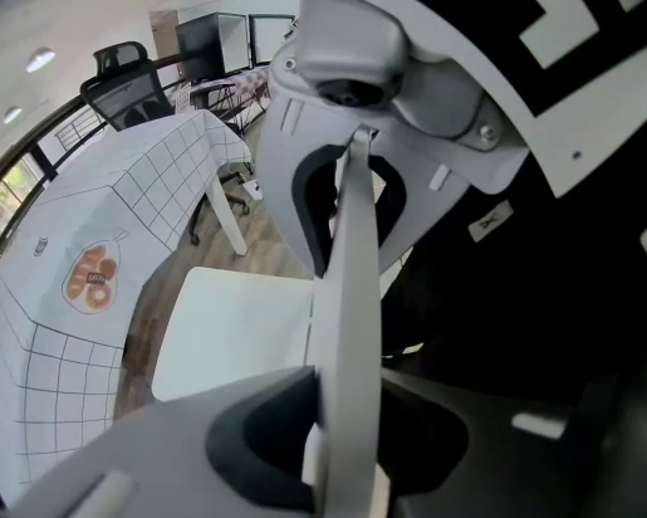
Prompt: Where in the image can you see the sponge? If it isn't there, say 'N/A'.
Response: N/A

